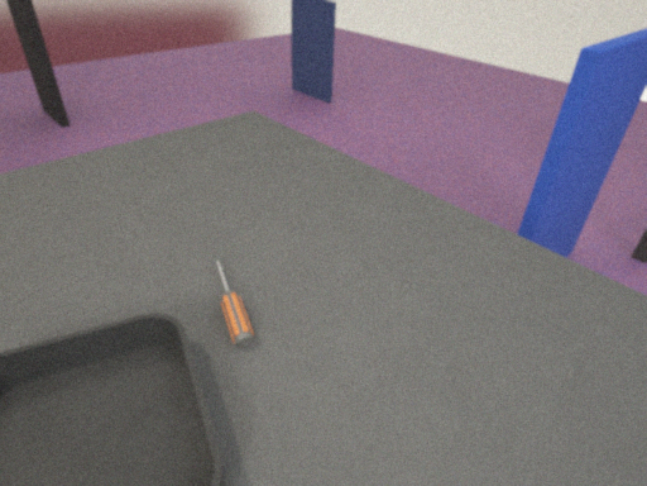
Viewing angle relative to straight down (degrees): 54
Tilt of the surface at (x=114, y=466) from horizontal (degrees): 0
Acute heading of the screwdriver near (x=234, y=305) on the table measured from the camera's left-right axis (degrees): 68
